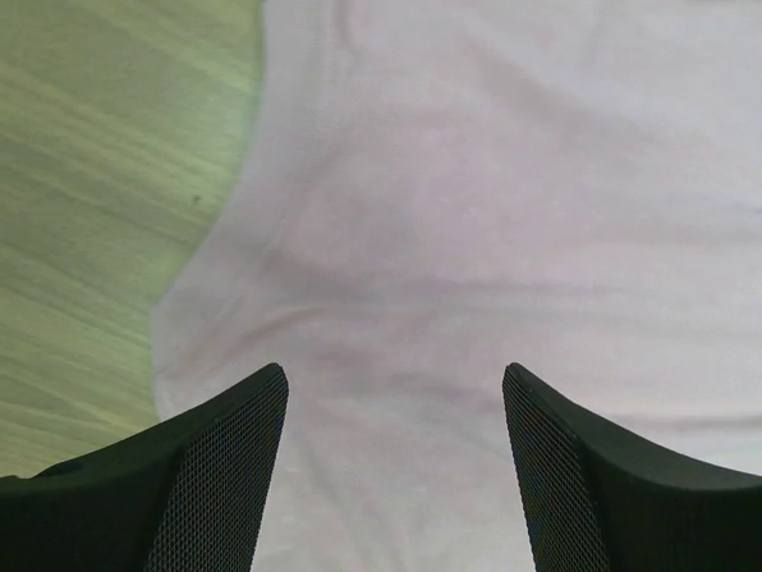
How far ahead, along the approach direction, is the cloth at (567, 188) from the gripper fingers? roughly 4.2 inches
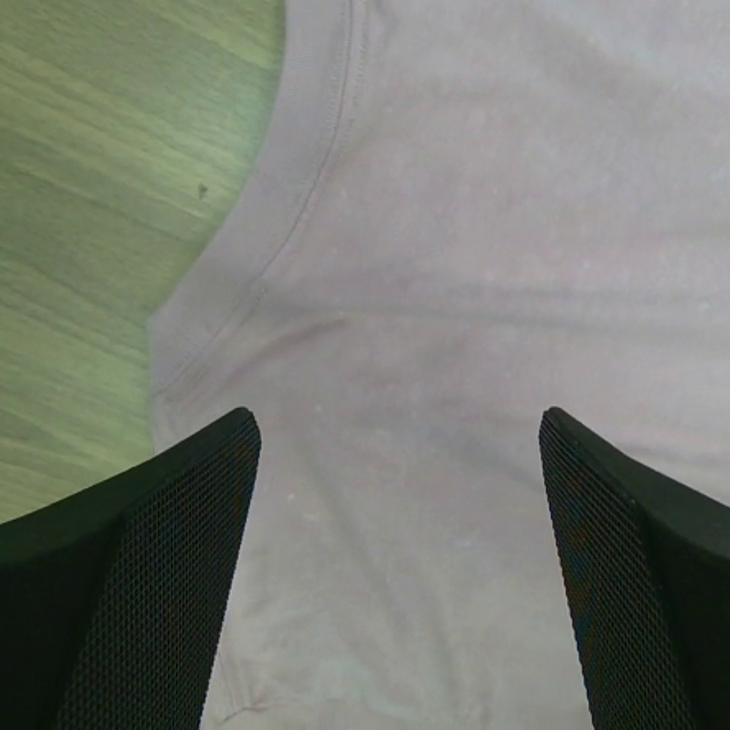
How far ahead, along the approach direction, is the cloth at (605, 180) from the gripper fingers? roughly 4.8 inches
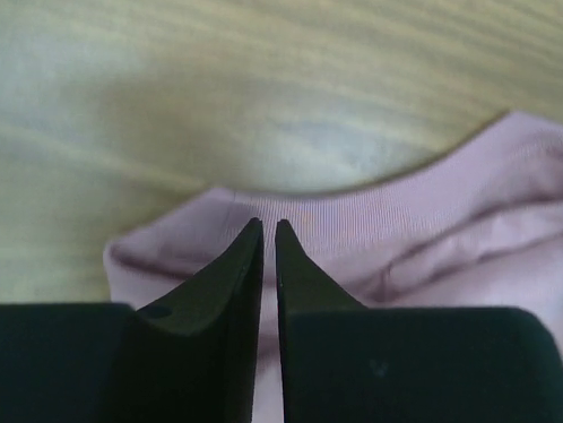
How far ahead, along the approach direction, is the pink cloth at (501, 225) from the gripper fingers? roughly 0.6 inches
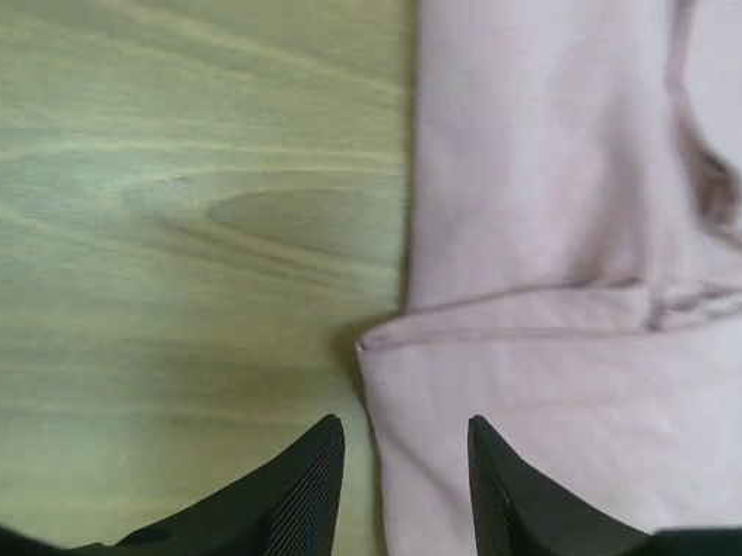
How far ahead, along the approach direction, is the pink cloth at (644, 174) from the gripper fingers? roughly 4.2 inches
